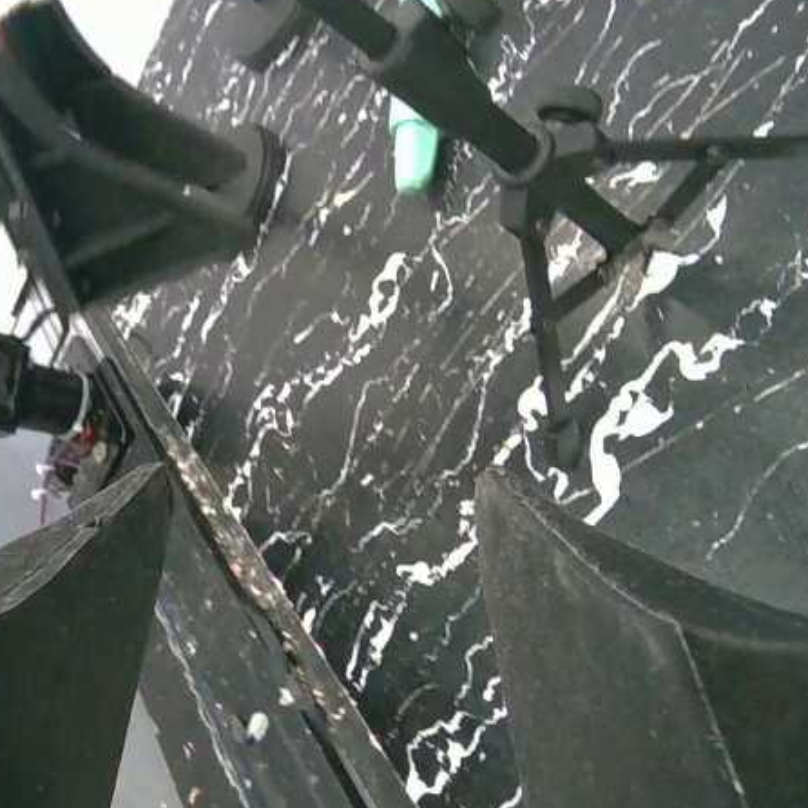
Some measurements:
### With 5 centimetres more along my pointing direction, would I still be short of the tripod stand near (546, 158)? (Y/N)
Y

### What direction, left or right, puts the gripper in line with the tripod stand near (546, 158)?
right

